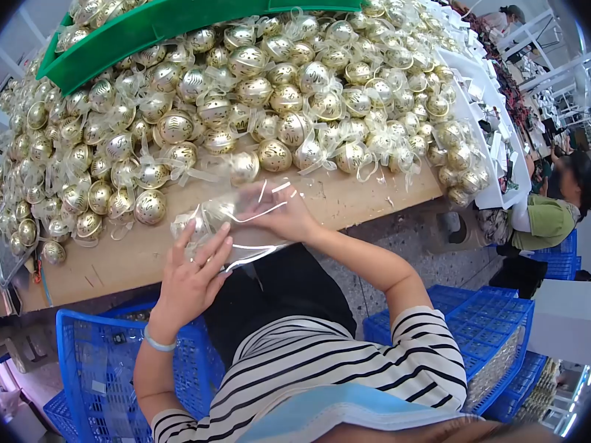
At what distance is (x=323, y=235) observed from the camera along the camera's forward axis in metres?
0.334

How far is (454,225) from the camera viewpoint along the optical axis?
1.397 metres

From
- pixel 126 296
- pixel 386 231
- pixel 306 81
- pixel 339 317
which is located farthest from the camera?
pixel 386 231

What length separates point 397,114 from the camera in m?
0.415

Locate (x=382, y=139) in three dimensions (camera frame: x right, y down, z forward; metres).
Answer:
(0.162, -0.153, 0.382)

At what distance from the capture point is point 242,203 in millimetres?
358

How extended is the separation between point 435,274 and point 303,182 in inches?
54.97

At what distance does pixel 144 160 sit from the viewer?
294 millimetres

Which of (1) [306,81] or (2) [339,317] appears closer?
(1) [306,81]

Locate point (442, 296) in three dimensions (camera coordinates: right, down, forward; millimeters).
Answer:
(925, 469, 1150)

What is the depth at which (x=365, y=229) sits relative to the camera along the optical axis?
1.274m

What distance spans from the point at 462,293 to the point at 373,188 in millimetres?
1171

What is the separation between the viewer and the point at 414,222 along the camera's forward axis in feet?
4.255

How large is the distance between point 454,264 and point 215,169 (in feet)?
5.650

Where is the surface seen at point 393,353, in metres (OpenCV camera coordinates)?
(0.121, 0.161, 0.223)

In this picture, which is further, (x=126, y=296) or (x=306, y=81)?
(x=126, y=296)

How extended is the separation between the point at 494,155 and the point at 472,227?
605mm

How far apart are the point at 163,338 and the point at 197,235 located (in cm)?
17.1

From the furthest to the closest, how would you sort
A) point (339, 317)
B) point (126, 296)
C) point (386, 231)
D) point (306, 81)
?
point (386, 231)
point (126, 296)
point (339, 317)
point (306, 81)

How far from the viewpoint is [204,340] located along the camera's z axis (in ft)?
1.898

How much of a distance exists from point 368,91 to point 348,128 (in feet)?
0.275

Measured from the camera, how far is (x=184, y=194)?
14.11 inches
